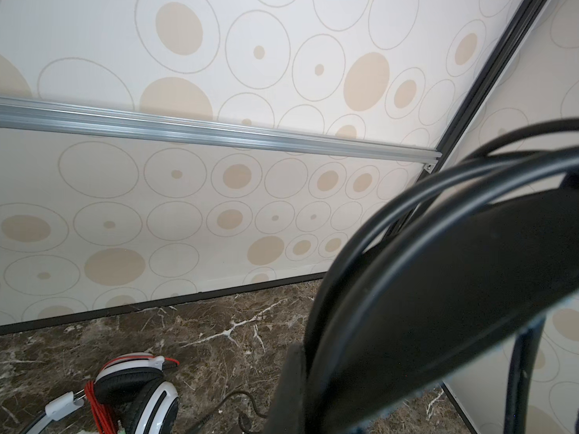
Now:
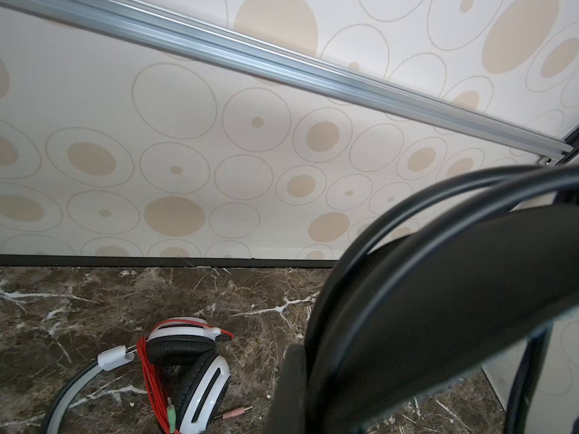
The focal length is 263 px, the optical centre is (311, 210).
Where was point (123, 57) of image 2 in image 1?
[47, 143]
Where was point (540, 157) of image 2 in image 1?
[423, 164]
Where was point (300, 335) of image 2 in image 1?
[249, 351]
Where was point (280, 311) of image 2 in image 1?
[228, 334]
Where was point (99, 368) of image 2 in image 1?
[47, 419]
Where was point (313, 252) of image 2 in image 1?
[258, 276]
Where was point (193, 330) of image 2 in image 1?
[139, 362]
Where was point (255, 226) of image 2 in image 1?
[195, 262]
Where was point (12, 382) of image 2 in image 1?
out of view
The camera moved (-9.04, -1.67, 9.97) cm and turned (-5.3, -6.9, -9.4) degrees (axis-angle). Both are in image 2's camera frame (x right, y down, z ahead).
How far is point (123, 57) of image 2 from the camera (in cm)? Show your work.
Match in image 1: (47, 143)
Lens distortion: small, but non-square pixels can throw off triangulation
Depth ~ 30.8 cm
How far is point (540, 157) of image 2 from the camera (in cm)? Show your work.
Match in image 1: (423, 164)
Lens distortion: small
Corrected for the turn = (423, 164) rotated by (5.3, 6.9, 9.4) degrees = (474, 158)
Shift in x = 474 - 540 = -66 px
Pixels from centre = 474 - 311 = 163 px
Depth = (focal length * move right - pixels from centre * move ahead) / shift = (263 * (-9.04) - 163 * 9.97) / (-66) = (-2377.52 - 1625.11) / (-66) = -4002.63 / (-66) = 60.6 cm
